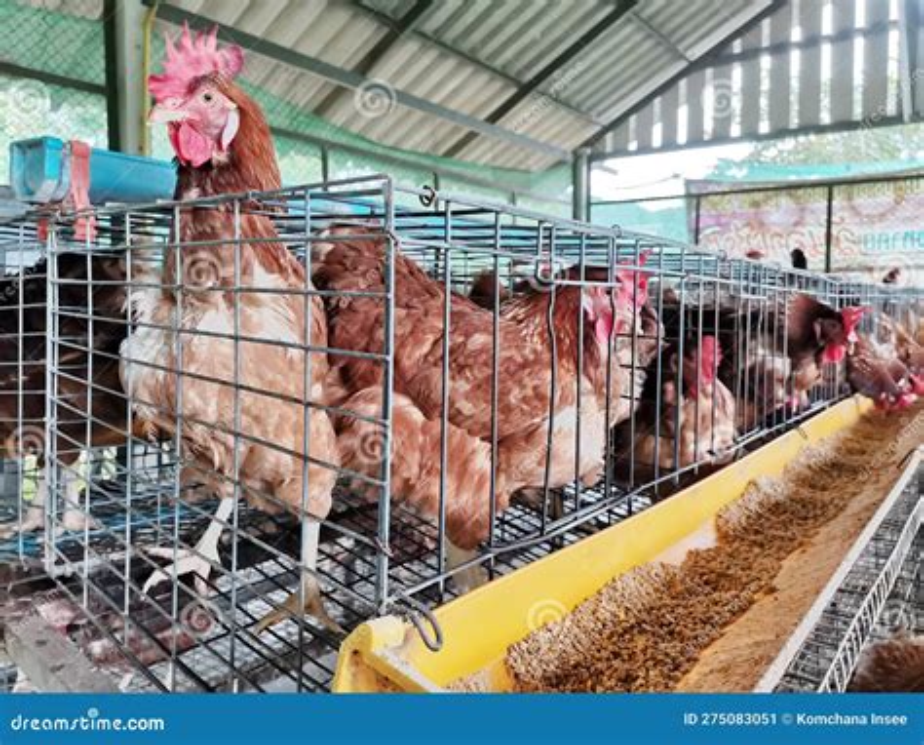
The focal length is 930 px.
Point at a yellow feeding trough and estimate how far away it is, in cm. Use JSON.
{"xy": [552, 582], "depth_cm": 122.9}
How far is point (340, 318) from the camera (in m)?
1.685
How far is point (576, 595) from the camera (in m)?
1.269
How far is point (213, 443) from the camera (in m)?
1.485
